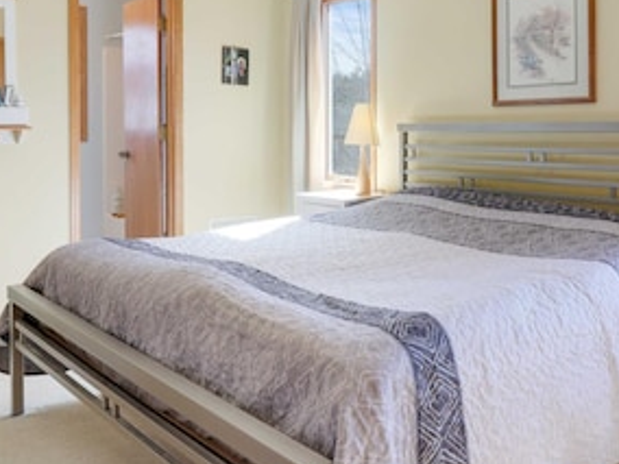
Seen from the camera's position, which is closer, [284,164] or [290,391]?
[290,391]

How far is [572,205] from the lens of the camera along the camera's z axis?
2962 mm

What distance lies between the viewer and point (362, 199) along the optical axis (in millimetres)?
4135

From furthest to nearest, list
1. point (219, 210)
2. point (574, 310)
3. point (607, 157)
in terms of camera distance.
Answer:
1. point (219, 210)
2. point (607, 157)
3. point (574, 310)

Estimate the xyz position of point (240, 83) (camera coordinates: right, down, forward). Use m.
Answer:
(-0.50, -1.13, 5.04)

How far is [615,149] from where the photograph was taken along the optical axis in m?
2.99

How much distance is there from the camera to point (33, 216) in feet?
14.2

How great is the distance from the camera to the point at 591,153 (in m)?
3.12

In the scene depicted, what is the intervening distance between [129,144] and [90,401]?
10.9 ft

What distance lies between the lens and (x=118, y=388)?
88.2 inches

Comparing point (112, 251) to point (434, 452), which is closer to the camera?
point (434, 452)

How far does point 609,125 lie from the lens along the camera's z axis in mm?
2950

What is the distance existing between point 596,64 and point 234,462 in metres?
2.52

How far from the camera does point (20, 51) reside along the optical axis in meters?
4.12

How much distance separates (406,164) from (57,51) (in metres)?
2.26

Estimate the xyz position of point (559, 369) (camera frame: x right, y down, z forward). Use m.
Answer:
(0.68, 0.37, 1.77)

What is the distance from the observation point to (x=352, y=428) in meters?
1.39

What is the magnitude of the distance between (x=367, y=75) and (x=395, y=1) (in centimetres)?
58

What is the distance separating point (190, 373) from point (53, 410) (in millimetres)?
1343

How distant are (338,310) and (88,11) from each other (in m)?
5.11

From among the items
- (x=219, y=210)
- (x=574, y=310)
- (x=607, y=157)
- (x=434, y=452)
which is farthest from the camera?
(x=219, y=210)

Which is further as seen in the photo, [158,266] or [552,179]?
[552,179]

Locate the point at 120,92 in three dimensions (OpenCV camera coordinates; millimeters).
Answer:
(-1625, -1249, 6017)
